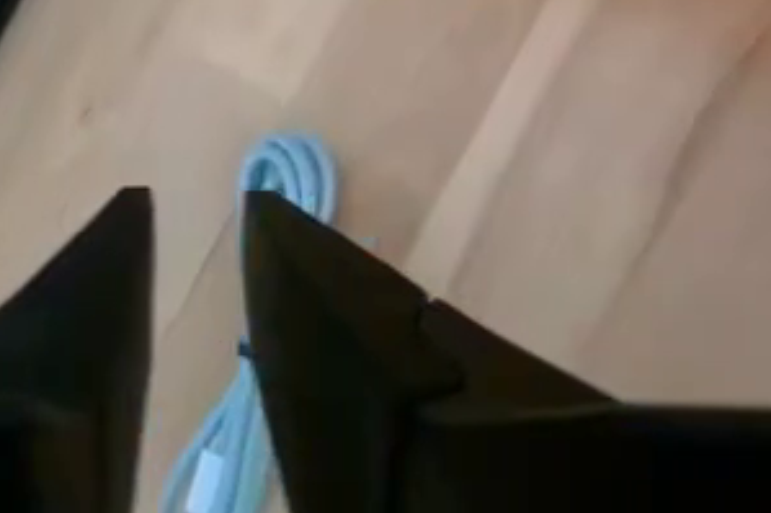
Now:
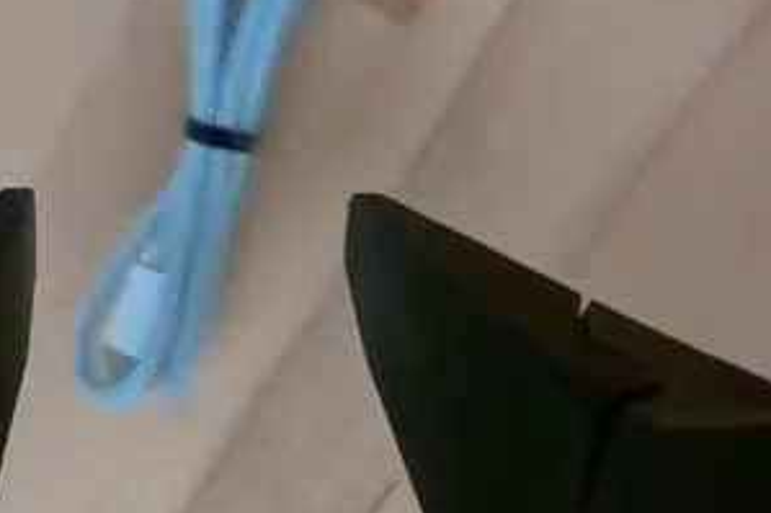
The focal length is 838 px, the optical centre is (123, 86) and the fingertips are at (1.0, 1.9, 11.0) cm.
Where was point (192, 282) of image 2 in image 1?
[242, 470]
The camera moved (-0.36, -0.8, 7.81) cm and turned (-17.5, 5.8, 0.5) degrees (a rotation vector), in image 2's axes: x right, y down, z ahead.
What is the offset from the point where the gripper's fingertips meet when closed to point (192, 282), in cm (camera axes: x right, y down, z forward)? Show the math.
Same point in image 1: (242, 470)
Lens distortion: small
With the camera's turn undone = (242, 470) rotated by (17.5, -5.8, -0.5) degrees = (151, 188)
Disparity in y = 188 - 282 = -94 px
Pixels from centre = 188 - 86 = 102 px
Depth = (focal length * move down - pixels from centre * move ahead) / disparity = (838 * (-0.8) - 102 * 7.81) / (-94) = (-670.4 - 796.62) / (-94) = -1467.02 / (-94) = 15.6 cm
Right of the camera = (x - centre x) * depth / focal length = (192 - 123) * 15.6 / 838 = 1.3 cm
Down from the camera = (y - centre y) * depth / focal length = (282 - 86) * 15.6 / 838 = 3.6 cm
Offset = (right, down, depth) - fingertips = (1.3, 3.6, 15.6) - (1.0, 1.9, 11.0) = (0.3, 1.7, 4.6) cm
Between the fingers? no
